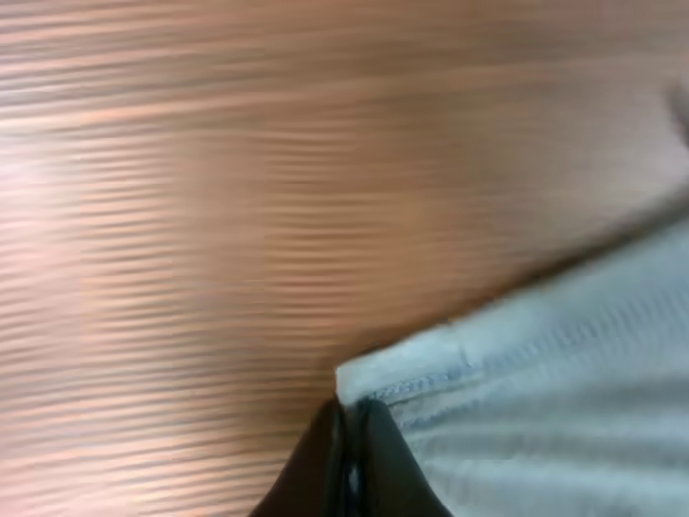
lens-to-surface at (487, 394) distance: 0.097 m
viewer distance to the T-shirt at (615, 375): 0.098 m
lens-to-surface at (128, 216) distance: 0.087 m
line length the surface at (622, 404) to the T-shirt at (615, 375): 0.007 m
estimated depth of the surface at (378, 180): 0.089 m
